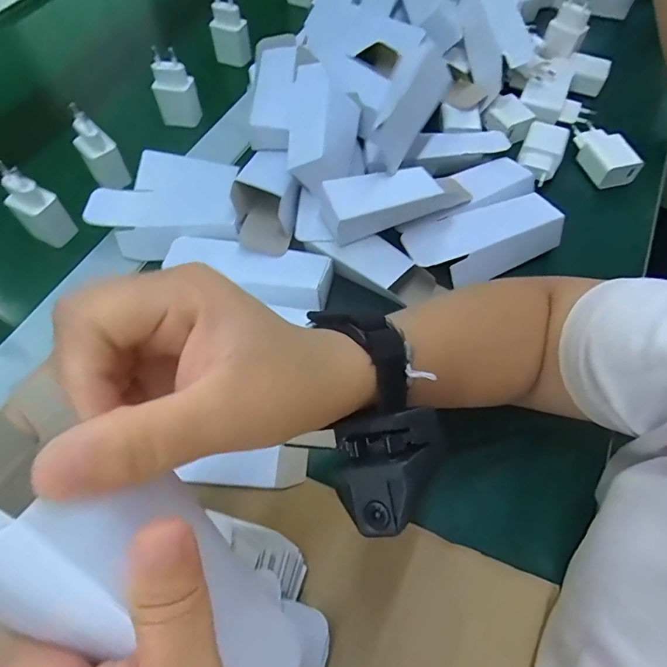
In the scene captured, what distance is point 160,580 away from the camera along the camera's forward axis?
12.9cm

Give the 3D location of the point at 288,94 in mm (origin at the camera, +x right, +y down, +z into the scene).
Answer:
(-39, -206, 404)

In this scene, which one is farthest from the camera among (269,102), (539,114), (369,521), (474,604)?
(539,114)

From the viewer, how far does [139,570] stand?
12.8cm

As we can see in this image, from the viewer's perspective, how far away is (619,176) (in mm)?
457

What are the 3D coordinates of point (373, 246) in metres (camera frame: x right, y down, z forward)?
(0.033, -0.072, 0.386)

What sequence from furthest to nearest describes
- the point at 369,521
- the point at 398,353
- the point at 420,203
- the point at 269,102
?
the point at 269,102, the point at 420,203, the point at 398,353, the point at 369,521

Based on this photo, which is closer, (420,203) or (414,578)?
(414,578)

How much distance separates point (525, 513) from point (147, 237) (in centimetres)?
36.4

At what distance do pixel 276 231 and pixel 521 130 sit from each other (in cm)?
28.7

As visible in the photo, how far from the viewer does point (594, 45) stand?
1.754ft

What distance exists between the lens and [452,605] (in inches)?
11.37

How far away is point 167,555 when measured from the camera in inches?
5.19

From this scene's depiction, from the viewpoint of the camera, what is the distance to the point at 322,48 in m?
0.452

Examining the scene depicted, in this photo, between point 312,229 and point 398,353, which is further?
point 312,229

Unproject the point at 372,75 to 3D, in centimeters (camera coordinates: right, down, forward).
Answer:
(3.7, -24.3, 44.0)

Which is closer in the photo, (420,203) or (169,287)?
(169,287)

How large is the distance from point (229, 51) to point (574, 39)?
0.408m

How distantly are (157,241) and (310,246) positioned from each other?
0.135 metres

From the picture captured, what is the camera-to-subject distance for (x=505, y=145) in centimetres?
43.6

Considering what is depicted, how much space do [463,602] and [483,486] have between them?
71mm

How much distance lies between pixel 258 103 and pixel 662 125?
467 mm

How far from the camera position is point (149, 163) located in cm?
43.5
